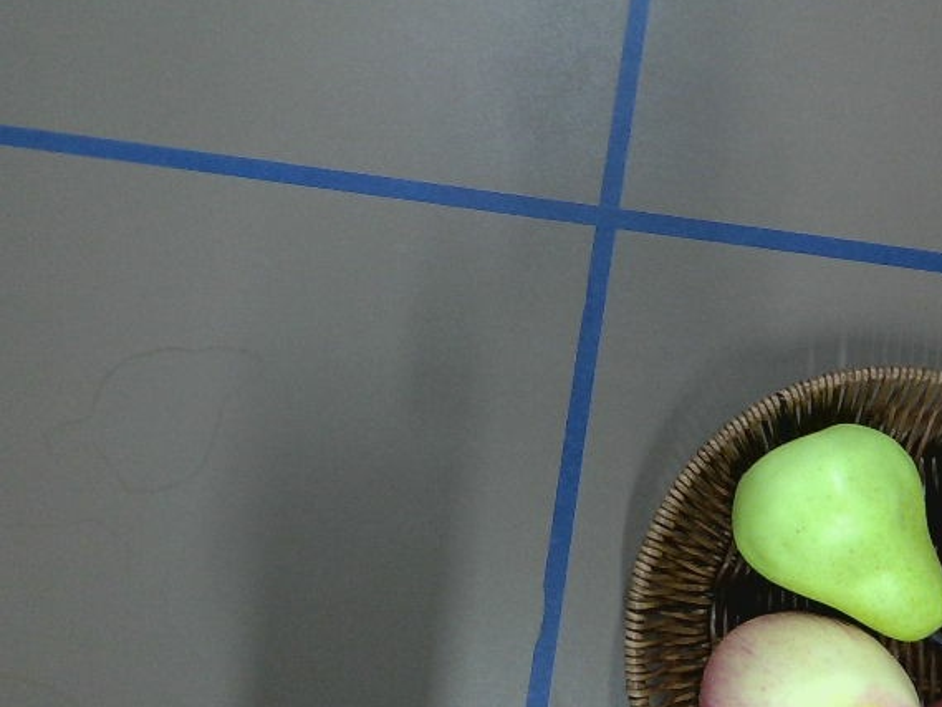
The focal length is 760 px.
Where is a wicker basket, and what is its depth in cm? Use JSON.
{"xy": [692, 590], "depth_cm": 33.5}
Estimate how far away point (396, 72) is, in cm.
37.5
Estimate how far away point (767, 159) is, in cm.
37.3
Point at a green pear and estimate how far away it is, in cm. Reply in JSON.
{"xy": [830, 509], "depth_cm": 28.9}
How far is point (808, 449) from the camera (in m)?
0.302
